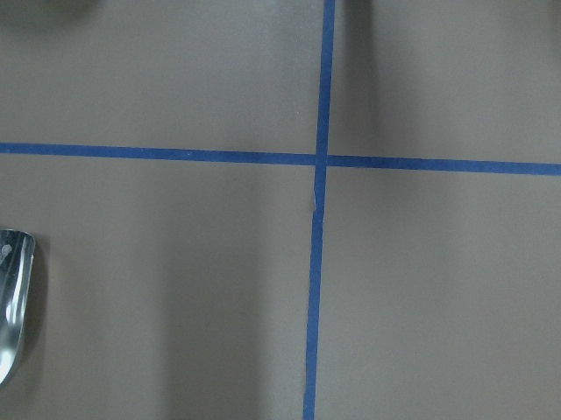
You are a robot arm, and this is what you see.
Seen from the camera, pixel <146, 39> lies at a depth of 14.5 in.
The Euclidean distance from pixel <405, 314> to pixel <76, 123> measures 13.4 in.
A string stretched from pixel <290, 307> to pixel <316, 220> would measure 3.1 in.
